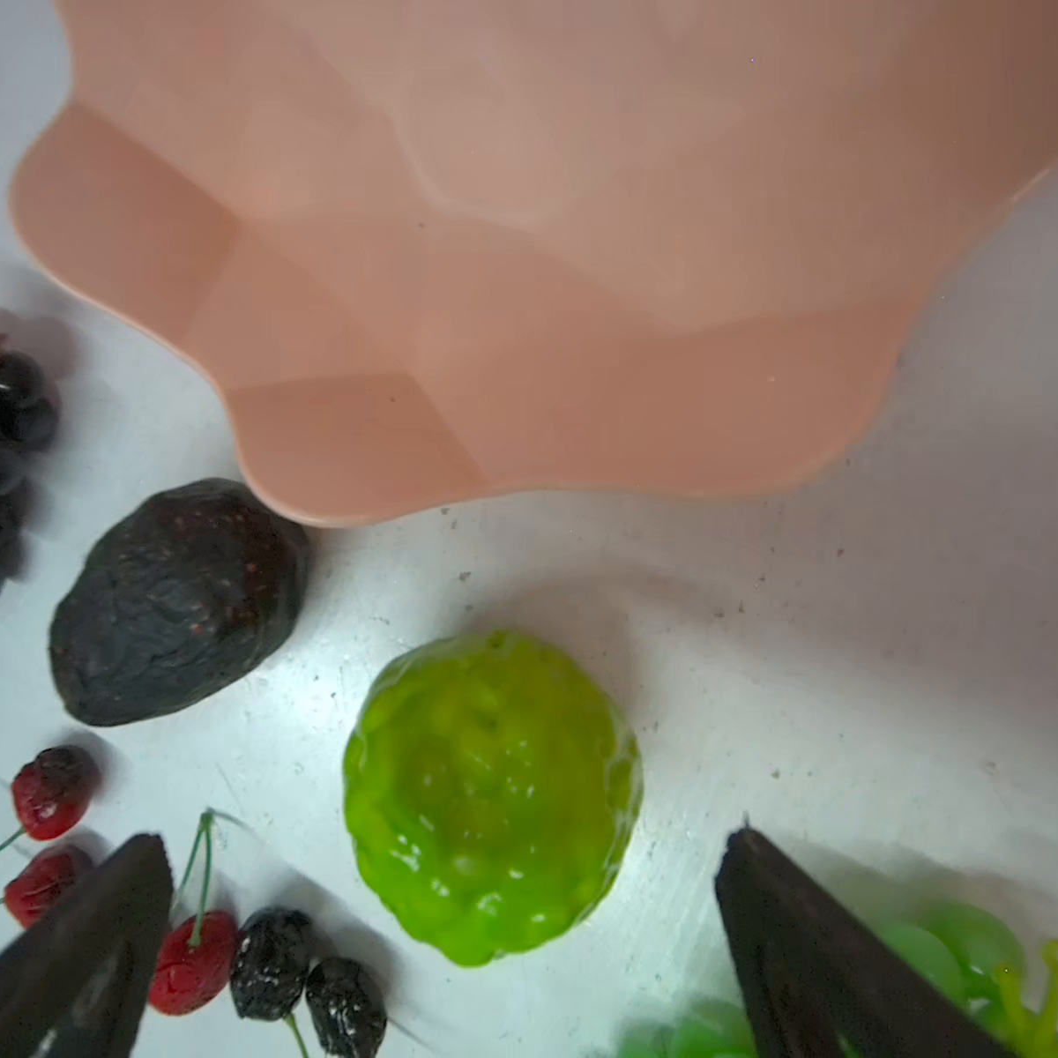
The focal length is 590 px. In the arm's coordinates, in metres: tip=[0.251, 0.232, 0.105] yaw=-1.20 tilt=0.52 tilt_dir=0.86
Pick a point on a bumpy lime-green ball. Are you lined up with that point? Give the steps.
Bumpy lime-green ball: pixel (492, 765)
Where the gripper would land: (477, 781)
Offset right in the image ≈ 0.002 m
Offset up in the image ≈ 0.002 m
Image right, in the arm's axes = (cos(yaw), sin(yaw)) = (cos(-1.20), sin(-1.20)) = (0.362, -0.932)
Image up, in the arm's axes = (-sin(yaw), cos(yaw)) = (0.932, 0.362)
Move = offset right * image right + offset up * image up = 0.002 * (0.362, -0.932) + 0.002 * (0.932, 0.362) = (0.003, -0.001) m
New position = tip + move = (0.251, 0.232) + (0.003, -0.001) = (0.254, 0.231) m
Distance to move = sqrt(0.003^2 + (-0.001)^2) = 0.003 m
Lined up (within 0.02 m)? 0.003 < 0.02, so yes
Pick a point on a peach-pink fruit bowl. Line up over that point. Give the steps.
Peach-pink fruit bowl: pixel (510, 244)
Where the gripper would land: (477, 781)
Offset right in the image ≈ -0.001 m
Offset up in the image ≈ 0.126 m
Image right, in the arm's axes = (cos(yaw), sin(yaw)) = (cos(-1.20), sin(-1.20)) = (0.362, -0.932)
Image up, in the arm's axes = (-sin(yaw), cos(yaw)) = (0.932, 0.362)
Move = offset right * image right + offset up * image up = -0.001 * (0.362, -0.932) + 0.126 * (0.932, 0.362) = (0.117, 0.047) m
New position = tip + move = (0.251, 0.232) + (0.117, 0.047) = (0.368, 0.279) m
Distance to move = sqrt(0.117^2 + 0.047^2) = 0.126 m
Already lined up (within 0.02 m)? 0.126 >= 0.02, so no
